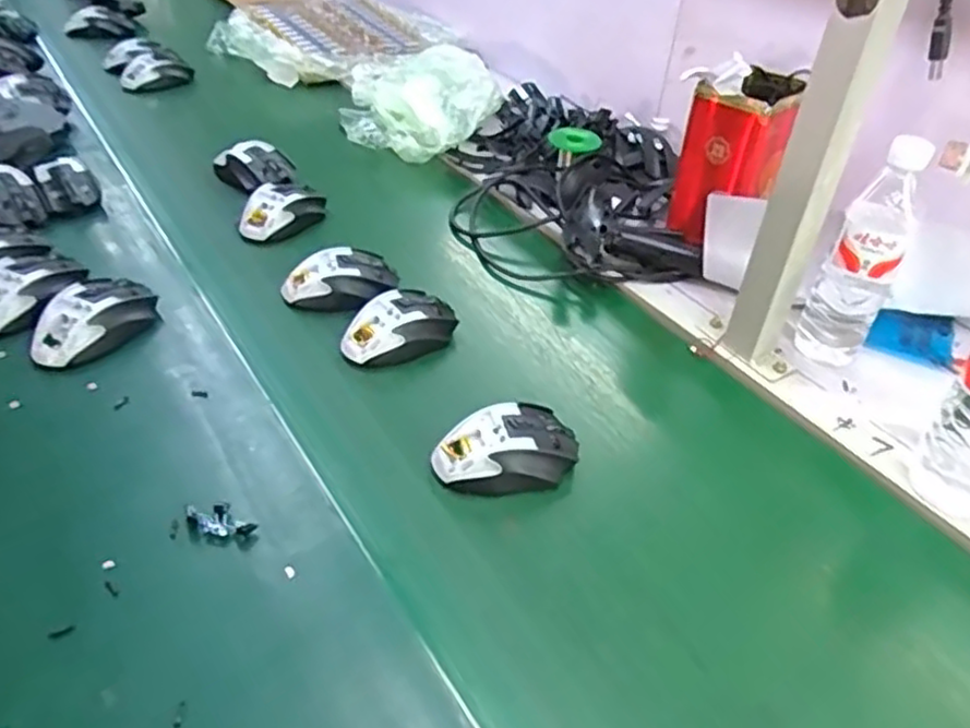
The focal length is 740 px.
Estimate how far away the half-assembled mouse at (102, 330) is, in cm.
67.6
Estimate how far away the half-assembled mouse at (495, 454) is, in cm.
60.2
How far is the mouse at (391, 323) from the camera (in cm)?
71.8
